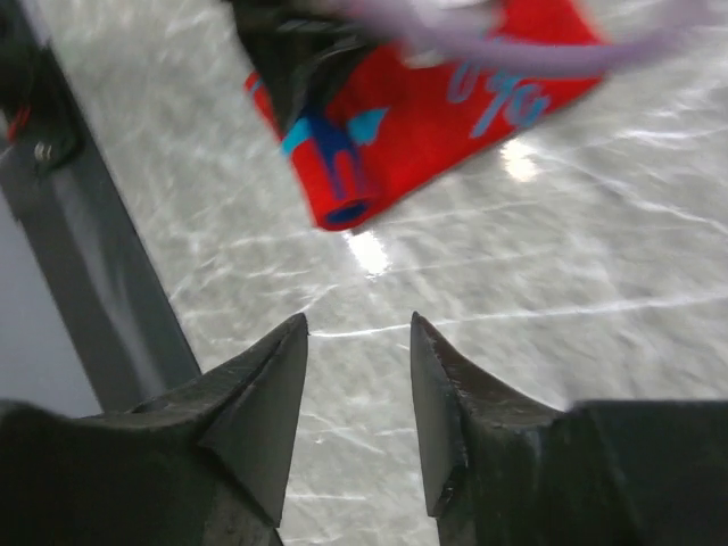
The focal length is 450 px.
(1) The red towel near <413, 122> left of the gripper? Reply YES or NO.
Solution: NO
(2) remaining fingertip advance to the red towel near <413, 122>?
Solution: Estimated 20.0 cm.
